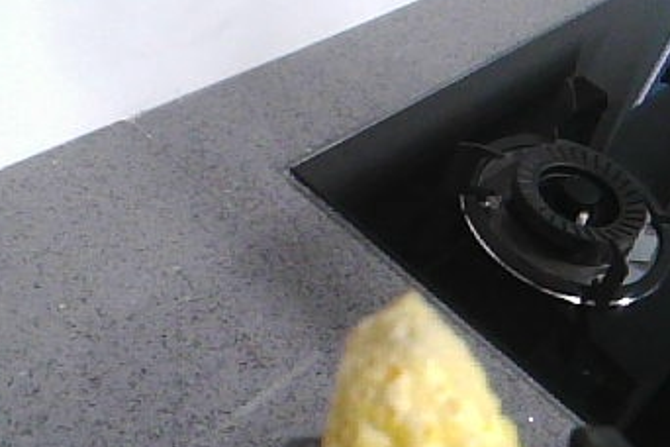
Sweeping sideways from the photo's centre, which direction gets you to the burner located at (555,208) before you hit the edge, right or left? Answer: right
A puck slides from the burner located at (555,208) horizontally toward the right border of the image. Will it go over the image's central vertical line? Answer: no
